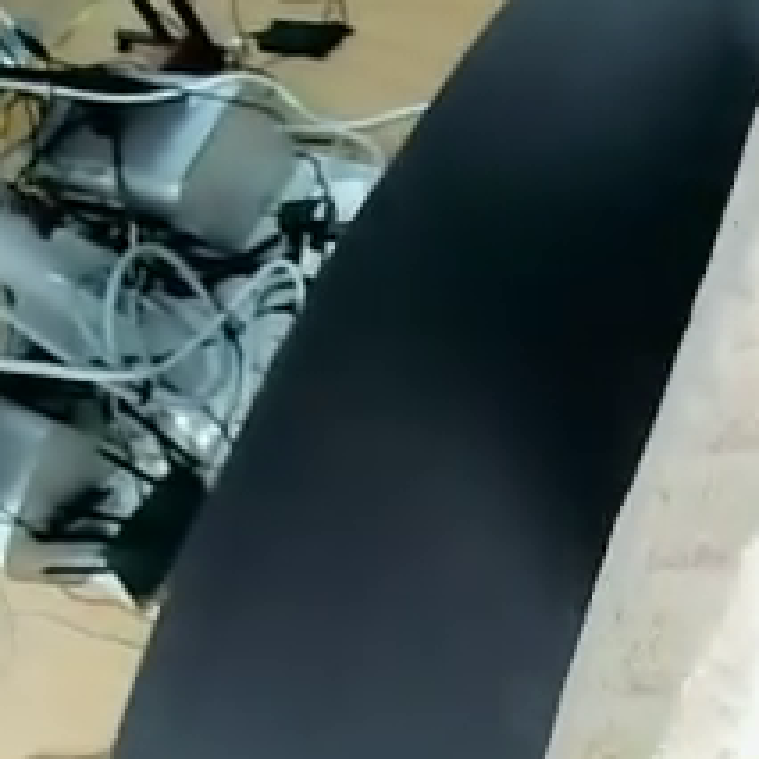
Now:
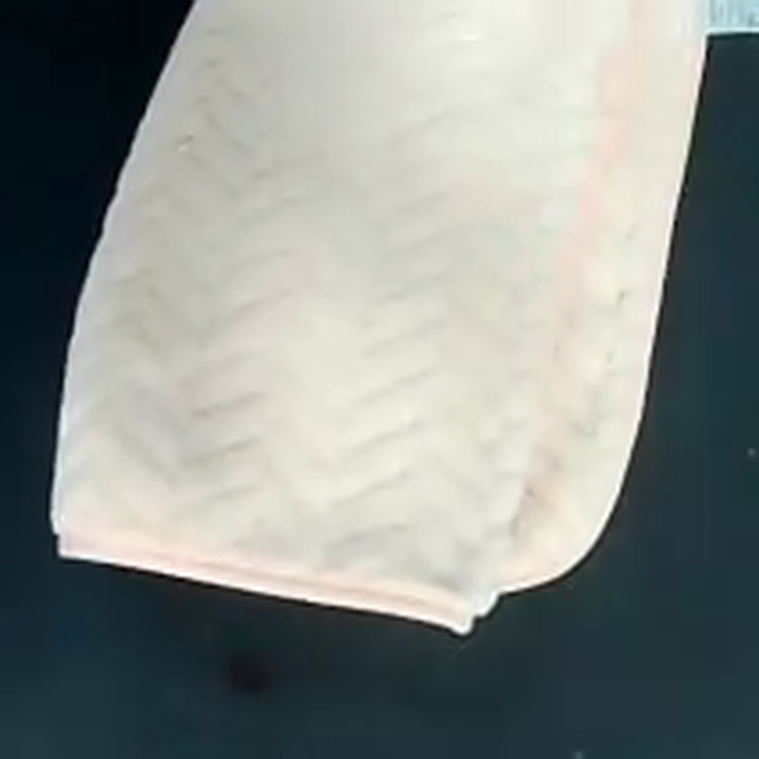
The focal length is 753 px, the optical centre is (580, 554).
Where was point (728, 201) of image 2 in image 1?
out of view
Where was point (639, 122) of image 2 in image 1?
out of view
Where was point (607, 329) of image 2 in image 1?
out of view
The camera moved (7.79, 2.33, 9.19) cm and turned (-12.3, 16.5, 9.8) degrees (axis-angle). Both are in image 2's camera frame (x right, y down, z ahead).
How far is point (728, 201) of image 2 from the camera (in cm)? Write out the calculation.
Same point in image 1: out of view, so can't triangulate
Depth by eye ≈ 29.0 cm
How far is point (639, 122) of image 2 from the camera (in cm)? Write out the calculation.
Same point in image 1: out of view, so can't triangulate
Depth by eye ≈ 26.9 cm
